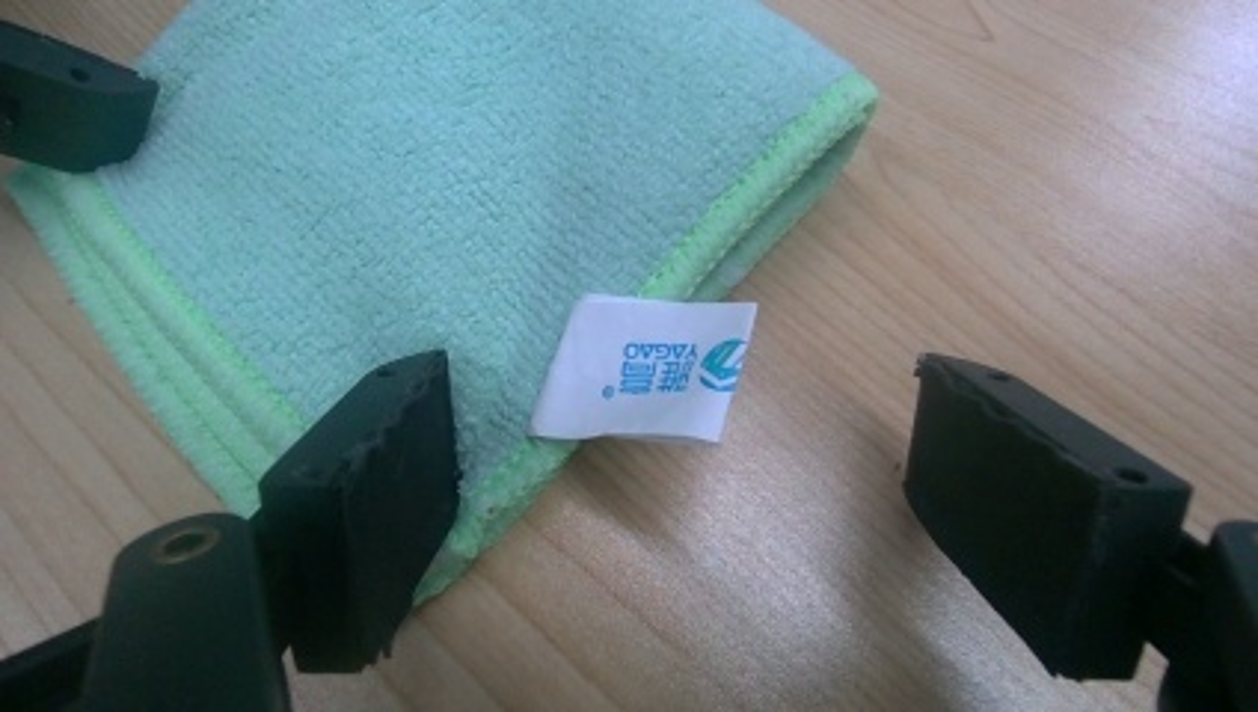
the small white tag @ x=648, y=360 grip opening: 2.4 centimetres
